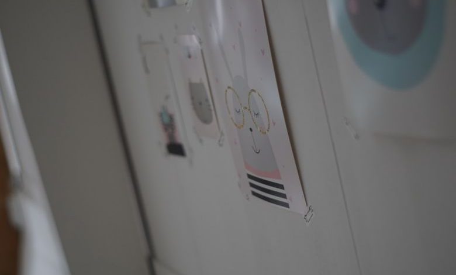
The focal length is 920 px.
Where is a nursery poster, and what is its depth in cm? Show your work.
Location: (197, 86)
Edge pixels: (186, 35), (209, 137)
Apparent size = √((209 - 186)² + (137 - 35)²) = 105 px
Actual size ≈ 25.0 cm
Distance = focal length × actual size / apparent size = 920 × 25.0 / 105 = 219.0 cm
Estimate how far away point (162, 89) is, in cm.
240.5
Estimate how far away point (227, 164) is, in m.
2.197
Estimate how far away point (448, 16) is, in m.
1.447
